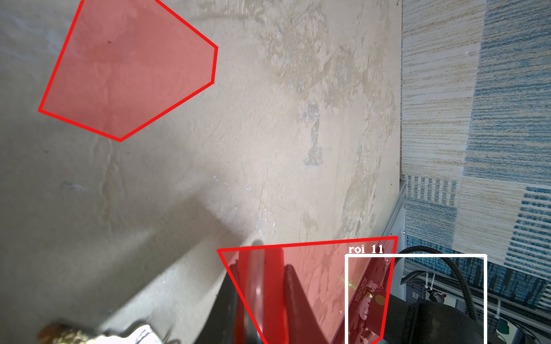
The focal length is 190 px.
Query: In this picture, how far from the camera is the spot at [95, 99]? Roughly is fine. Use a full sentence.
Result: The range from the camera to the spot at [95, 99] is 7 cm.
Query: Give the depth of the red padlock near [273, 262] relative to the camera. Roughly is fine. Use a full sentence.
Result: From where the picture was taken, the red padlock near [273, 262] is about 9 cm away.
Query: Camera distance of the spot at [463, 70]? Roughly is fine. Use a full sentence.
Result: In this image, the depth of the spot at [463, 70] is roughly 35 cm.
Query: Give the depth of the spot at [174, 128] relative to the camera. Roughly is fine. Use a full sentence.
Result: Seen from the camera, the spot at [174, 128] lies at a depth of 9 cm.
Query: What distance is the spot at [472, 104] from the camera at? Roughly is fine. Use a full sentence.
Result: Judging by eye, the spot at [472, 104] is 36 cm from the camera.
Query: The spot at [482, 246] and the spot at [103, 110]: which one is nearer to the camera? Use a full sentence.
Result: Of the spot at [482, 246] and the spot at [103, 110], the lower depth value goes to the spot at [103, 110].
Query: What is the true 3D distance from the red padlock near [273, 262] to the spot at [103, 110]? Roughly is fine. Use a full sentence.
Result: A straight line from the red padlock near [273, 262] to the spot at [103, 110] would be 9 cm long.
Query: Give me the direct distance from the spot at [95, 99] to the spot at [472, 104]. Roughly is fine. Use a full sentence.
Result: The distance separating the spot at [95, 99] and the spot at [472, 104] is roughly 54 cm.
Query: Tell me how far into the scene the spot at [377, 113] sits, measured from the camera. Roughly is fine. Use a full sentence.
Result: The camera sees the spot at [377, 113] at a depth of 30 cm.
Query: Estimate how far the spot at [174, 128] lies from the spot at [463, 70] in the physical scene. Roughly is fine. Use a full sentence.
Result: Measured in 3D, the distance from the spot at [463, 70] to the spot at [174, 128] is 50 cm.
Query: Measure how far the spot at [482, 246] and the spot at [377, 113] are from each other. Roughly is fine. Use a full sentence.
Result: The spot at [377, 113] lies at a distance from the spot at [482, 246] of about 45 cm.
